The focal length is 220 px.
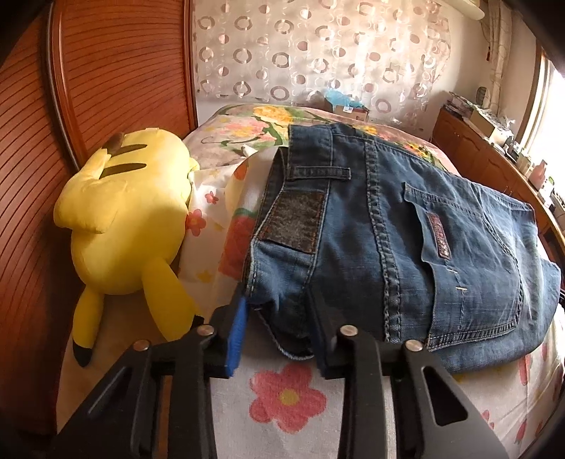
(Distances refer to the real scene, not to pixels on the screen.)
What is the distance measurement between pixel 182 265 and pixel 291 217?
26.7 cm

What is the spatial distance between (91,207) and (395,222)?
33.7 cm

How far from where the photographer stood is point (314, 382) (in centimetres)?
10.4

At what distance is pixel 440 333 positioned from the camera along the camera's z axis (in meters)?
0.10

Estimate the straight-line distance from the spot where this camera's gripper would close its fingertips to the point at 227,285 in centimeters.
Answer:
3.3

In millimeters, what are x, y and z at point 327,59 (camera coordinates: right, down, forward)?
(406, -1441, 1285)

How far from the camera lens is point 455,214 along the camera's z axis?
0.16 m

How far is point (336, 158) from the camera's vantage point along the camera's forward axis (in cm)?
18.6

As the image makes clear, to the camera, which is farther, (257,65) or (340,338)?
(257,65)

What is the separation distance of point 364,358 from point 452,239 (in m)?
0.15

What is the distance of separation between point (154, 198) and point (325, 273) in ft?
1.03

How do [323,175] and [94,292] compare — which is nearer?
[323,175]

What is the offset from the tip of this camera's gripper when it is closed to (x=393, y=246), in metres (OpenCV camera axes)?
(0.080, -0.030, 0.003)

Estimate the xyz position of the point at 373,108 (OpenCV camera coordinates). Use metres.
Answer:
(0.850, -1.145, 1.539)

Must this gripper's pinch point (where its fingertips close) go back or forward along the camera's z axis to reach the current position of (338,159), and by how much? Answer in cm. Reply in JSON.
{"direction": "forward", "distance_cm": 5.5}

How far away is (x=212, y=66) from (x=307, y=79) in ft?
2.65

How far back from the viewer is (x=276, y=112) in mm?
1005

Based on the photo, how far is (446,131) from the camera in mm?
1398

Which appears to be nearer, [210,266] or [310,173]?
[310,173]

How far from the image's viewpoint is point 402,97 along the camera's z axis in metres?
1.39

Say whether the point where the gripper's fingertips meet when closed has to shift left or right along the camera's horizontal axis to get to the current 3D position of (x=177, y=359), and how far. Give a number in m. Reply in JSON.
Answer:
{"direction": "left", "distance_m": 0.033}

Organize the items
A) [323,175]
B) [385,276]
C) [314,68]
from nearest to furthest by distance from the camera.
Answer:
[385,276], [323,175], [314,68]

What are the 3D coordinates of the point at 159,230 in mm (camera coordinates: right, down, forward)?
(-182, -13, 305)

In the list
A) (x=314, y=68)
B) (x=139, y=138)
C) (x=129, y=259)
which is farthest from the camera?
(x=314, y=68)

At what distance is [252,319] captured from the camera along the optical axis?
12.6 cm

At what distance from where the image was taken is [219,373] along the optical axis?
6.4 cm
